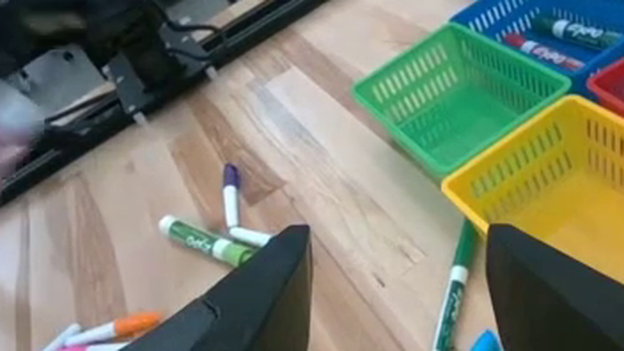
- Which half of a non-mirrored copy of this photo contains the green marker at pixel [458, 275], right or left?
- right
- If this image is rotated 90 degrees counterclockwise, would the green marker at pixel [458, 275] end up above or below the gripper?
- above
